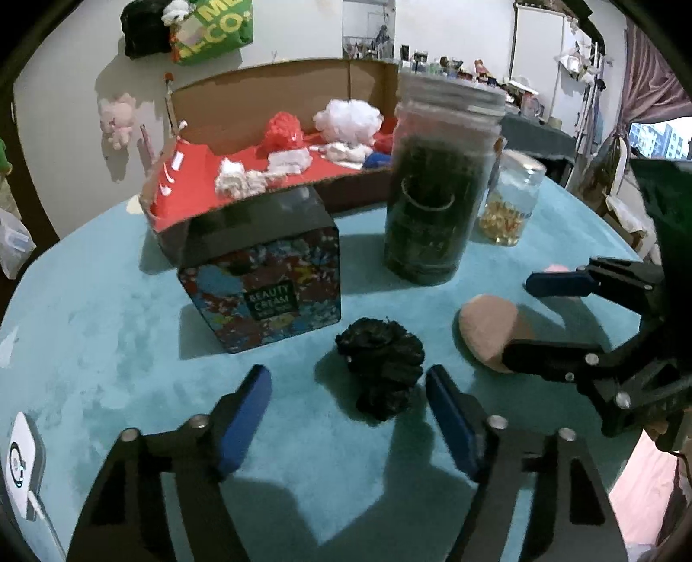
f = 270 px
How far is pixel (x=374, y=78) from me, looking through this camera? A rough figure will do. 0.33 metres.
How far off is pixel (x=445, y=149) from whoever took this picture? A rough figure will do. 0.10 metres.
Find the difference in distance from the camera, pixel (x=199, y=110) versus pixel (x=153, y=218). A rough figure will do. 0.12 metres.
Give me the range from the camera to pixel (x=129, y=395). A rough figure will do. 0.11 metres.
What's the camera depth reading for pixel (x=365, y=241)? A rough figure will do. 0.19 metres.
